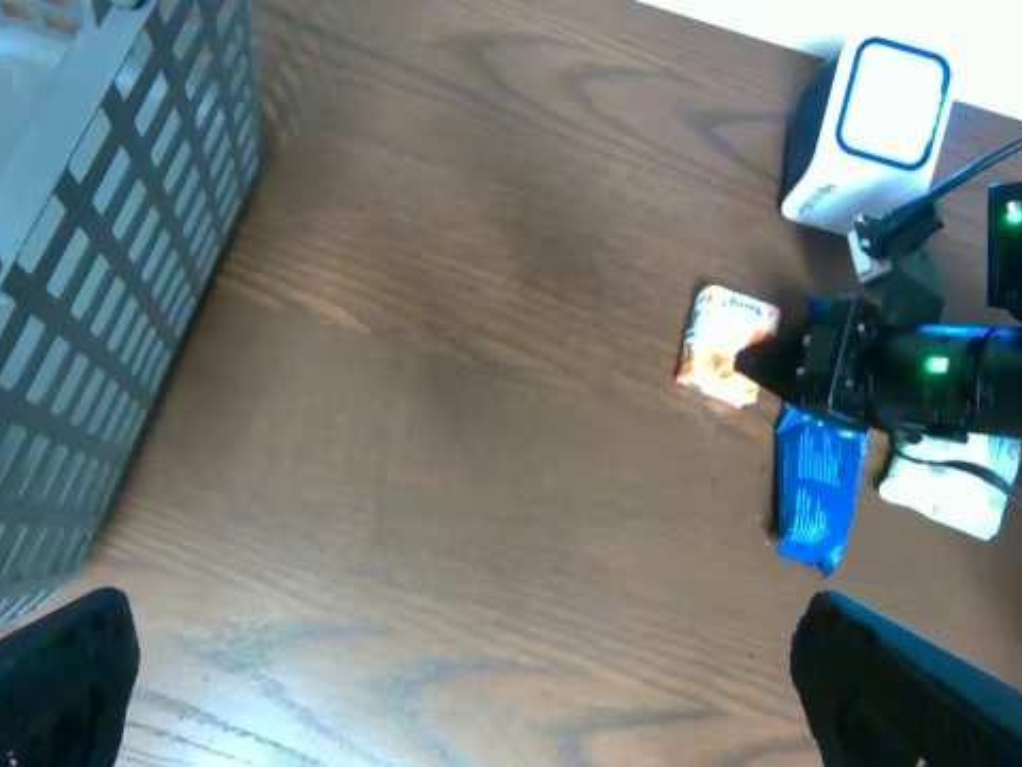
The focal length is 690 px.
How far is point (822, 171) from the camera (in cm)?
49.0
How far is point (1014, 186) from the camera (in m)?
0.306
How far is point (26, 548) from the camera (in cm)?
30.4
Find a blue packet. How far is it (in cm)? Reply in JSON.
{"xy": [822, 448], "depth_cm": 46.5}
